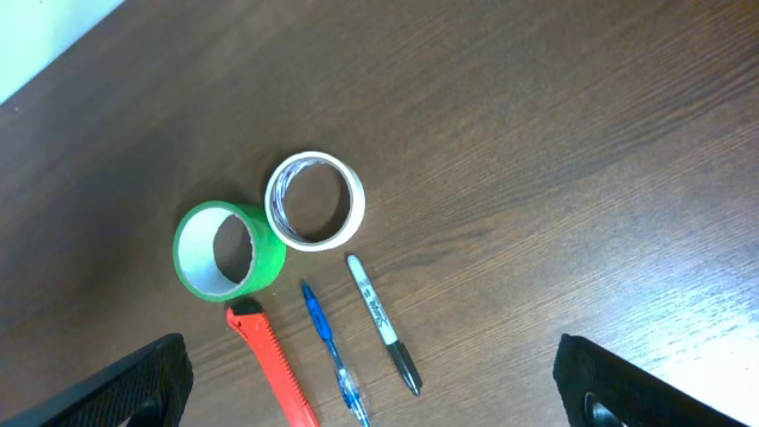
Prompt: If the items were listed from top to bottom as they appear in the image, would the white tape roll at (306, 159) come before the green tape roll at (198, 272)?
Response: yes

Prompt: A curtain is lowered over the photo from its top edge. Which of the green tape roll at (198, 272) or the white tape roll at (306, 159) gets covered first?
Response: the white tape roll

Prompt: To shove the green tape roll at (198, 272) toward the middle of the image, which side of it do you press on, right or left?
Response: left

Prompt: Which way should the green tape roll at (198, 272) slide to get farther from the centre of the photo, right or left?
Response: left

